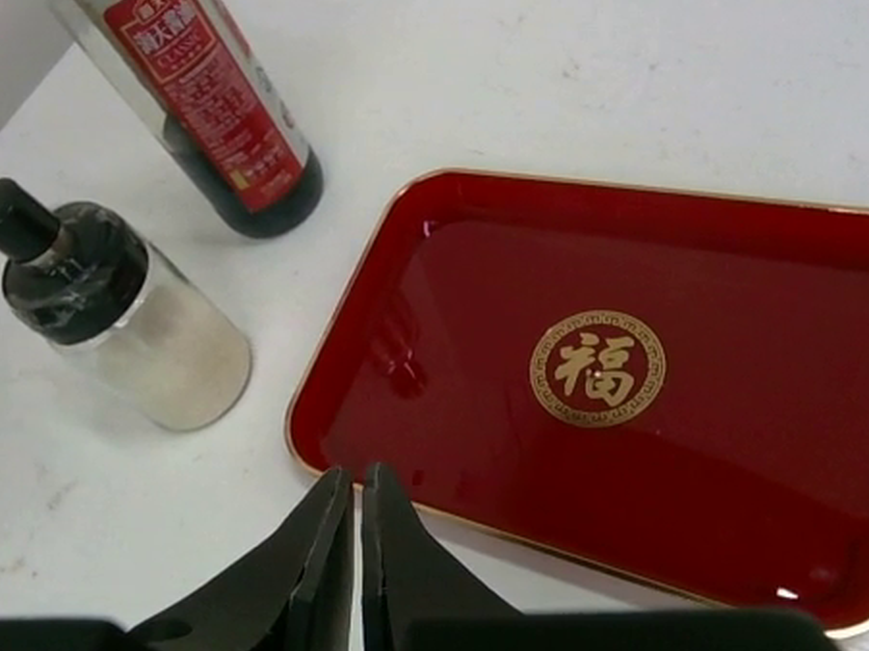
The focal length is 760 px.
Input: Distance, please: fingertips to the red tray seen at <767, 399>. Measure in cm.
Output: 20.8cm
Input: Tell me how much farther the gripper must advance to line up with the whitish shaker seen at <122, 311>. Measure in cm.
Output: 14.1cm
Input: does the gripper need to shift right to line up with the whitish shaker seen at <122, 311>
Answer yes or no.
Output: no
